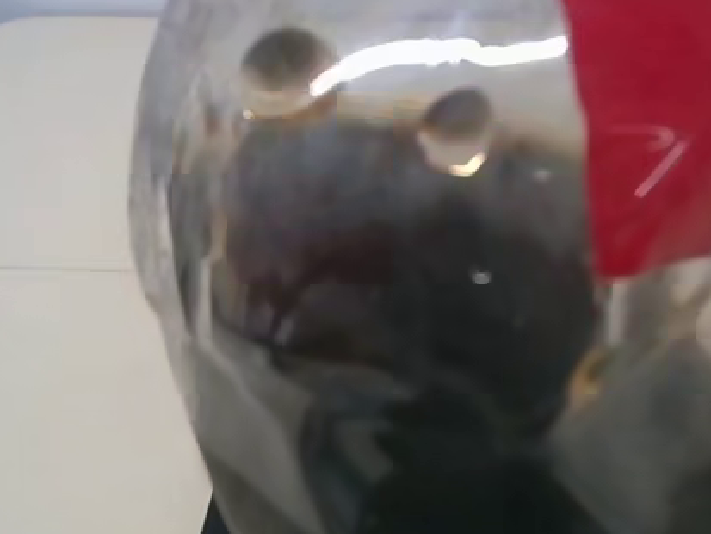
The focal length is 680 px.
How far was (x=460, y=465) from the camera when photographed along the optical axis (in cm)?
13.1

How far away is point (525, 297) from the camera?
0.587ft

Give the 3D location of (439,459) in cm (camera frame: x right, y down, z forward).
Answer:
(1.7, 3.7, 13.2)

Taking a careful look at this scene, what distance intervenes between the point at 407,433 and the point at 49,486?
109mm

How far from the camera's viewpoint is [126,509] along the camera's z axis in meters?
0.181

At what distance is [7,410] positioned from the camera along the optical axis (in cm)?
21.5

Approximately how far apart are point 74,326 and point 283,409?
131mm

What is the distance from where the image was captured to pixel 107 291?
0.265 m

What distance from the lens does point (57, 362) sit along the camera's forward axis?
23.2 centimetres

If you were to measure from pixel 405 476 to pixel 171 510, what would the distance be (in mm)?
80

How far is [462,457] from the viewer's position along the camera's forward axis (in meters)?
0.133

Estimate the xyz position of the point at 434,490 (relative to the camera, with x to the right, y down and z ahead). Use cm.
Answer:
(1.5, 4.1, 12.6)

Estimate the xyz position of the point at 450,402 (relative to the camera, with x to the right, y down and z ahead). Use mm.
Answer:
(20, 29, 144)

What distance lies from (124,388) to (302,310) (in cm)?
8.5

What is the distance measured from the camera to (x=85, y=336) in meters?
0.243

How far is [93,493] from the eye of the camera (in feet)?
0.610
